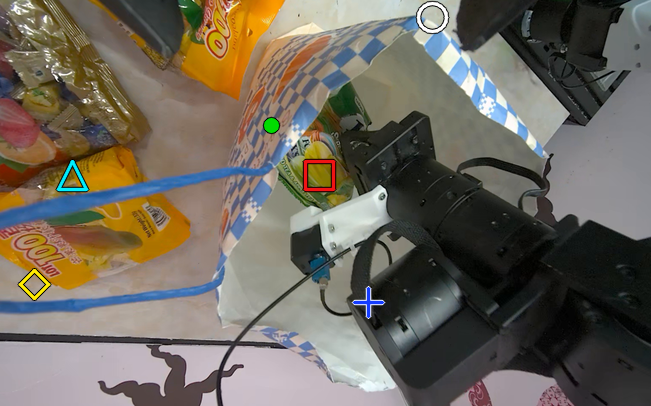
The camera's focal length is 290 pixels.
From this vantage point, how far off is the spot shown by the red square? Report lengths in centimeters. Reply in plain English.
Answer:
26.6 cm from the camera.
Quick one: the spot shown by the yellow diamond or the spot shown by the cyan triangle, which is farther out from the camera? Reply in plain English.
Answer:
The spot shown by the yellow diamond, by depth.
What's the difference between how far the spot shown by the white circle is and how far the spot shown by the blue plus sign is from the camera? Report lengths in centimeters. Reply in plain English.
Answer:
by 24.1 cm
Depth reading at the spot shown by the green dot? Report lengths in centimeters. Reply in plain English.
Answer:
About 17.8 cm.
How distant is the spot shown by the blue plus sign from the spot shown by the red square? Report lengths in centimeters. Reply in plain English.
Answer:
Best guess: 13.7 cm.
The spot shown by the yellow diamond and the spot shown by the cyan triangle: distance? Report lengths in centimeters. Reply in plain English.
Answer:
roughly 23.9 cm
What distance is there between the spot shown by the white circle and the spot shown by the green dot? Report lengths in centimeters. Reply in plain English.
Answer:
Roughly 34.5 cm in a straight line.
